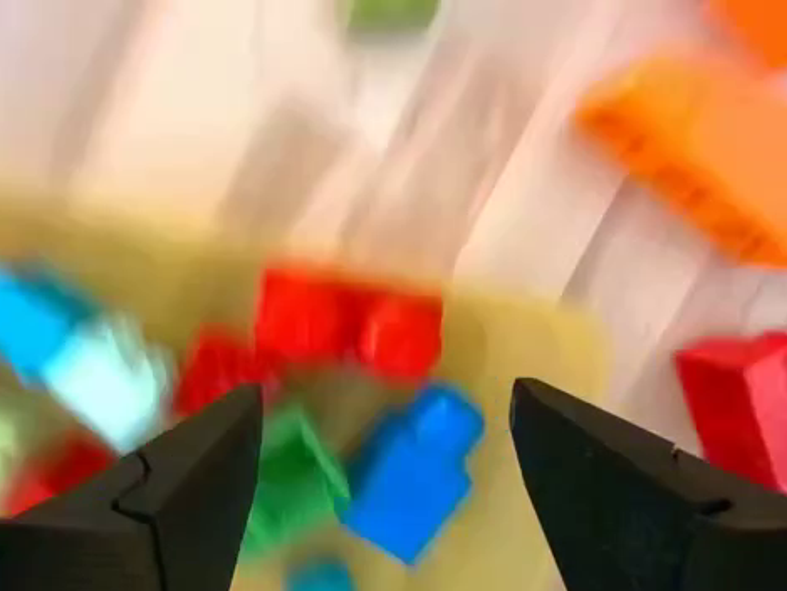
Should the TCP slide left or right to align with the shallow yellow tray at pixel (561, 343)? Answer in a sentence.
To reach the shallow yellow tray at pixel (561, 343), the hand has to go right.
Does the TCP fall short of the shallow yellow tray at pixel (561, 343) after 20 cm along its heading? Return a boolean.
false
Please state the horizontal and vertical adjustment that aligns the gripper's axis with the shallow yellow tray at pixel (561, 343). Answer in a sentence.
Move the gripper 7.7 cm to the right and 3.1 cm down.
